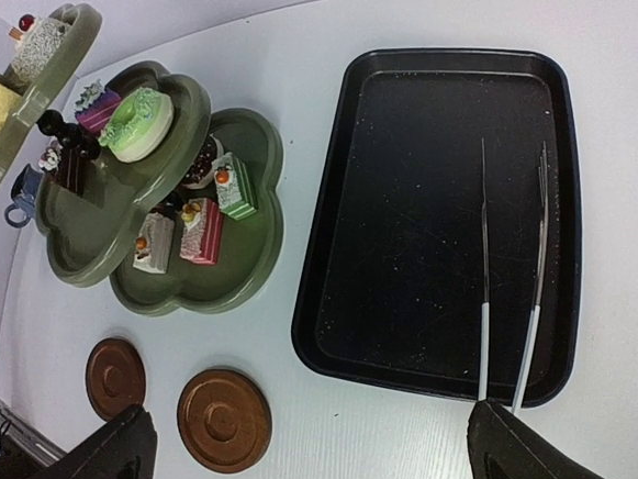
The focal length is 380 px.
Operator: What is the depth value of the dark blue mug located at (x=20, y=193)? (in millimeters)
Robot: 487 millimeters
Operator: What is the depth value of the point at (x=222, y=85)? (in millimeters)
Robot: 491 millimeters
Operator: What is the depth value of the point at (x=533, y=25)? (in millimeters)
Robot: 357 millimeters
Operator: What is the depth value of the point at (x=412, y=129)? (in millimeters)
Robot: 371 millimeters
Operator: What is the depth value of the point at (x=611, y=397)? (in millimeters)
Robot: 235 millimeters
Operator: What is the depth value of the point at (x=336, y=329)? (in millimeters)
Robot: 337 millimeters
